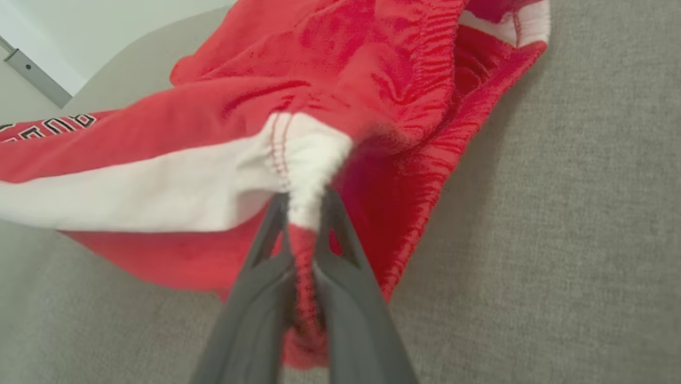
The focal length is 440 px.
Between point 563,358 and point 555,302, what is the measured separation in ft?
0.057

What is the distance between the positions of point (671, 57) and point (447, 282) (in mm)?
126

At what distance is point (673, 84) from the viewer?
0.165 meters

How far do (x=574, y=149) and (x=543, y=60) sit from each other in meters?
0.059

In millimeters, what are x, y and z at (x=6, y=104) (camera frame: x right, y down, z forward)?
(-831, -218, 1029)

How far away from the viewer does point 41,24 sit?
96.9 cm

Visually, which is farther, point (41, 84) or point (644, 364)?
point (41, 84)

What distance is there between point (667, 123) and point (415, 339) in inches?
4.66

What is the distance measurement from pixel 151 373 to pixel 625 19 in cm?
27.9

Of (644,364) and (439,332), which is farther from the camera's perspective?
(439,332)

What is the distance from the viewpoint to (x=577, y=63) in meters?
0.193

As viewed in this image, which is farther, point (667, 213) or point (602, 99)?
point (602, 99)

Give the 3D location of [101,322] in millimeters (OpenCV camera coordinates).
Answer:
(-144, 78, 254)

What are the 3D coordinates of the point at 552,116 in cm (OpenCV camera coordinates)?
(8.7, -3.1, 18.1)

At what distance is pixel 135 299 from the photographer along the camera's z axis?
248mm

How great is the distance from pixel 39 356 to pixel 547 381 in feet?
0.969

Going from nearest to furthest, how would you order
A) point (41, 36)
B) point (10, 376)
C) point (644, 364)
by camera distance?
point (644, 364), point (10, 376), point (41, 36)

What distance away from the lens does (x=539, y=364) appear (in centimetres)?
13.3

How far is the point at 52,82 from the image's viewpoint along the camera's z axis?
1.117 meters

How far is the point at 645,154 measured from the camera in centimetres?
15.4

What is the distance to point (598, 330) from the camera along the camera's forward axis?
0.429ft

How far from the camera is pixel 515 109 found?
193mm

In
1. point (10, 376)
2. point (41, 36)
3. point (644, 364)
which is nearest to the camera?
point (644, 364)
